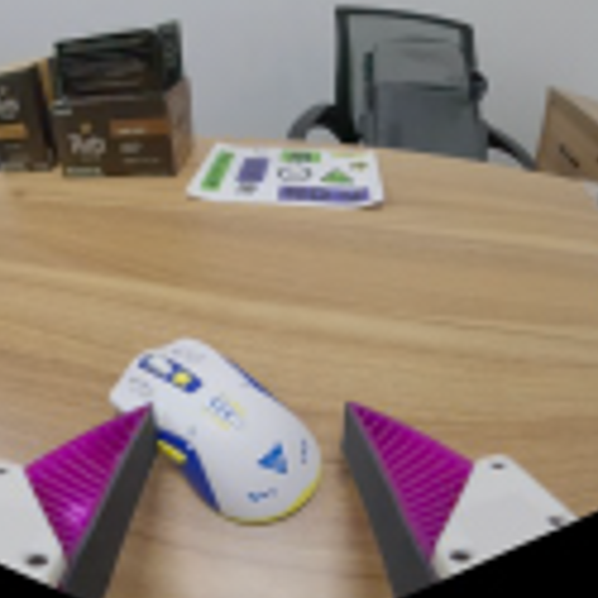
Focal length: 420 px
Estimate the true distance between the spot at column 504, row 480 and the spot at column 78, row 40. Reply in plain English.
Between the spot at column 504, row 480 and the spot at column 78, row 40, the distance is 48.9 cm.
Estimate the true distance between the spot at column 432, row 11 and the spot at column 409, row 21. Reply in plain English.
Between the spot at column 432, row 11 and the spot at column 409, row 21, the distance is 36.6 cm.
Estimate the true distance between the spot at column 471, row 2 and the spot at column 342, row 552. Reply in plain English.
Between the spot at column 471, row 2 and the spot at column 342, row 552, the distance is 166.0 cm.
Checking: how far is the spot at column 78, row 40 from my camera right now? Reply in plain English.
The depth at the spot at column 78, row 40 is 33.3 cm.
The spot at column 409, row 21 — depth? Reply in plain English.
The depth at the spot at column 409, row 21 is 98.8 cm.
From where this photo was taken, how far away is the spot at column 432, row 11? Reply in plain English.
From the viewpoint of this photo, the spot at column 432, row 11 is 120.5 cm away.
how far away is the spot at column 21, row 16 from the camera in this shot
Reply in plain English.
The range from the camera to the spot at column 21, row 16 is 126.3 cm.
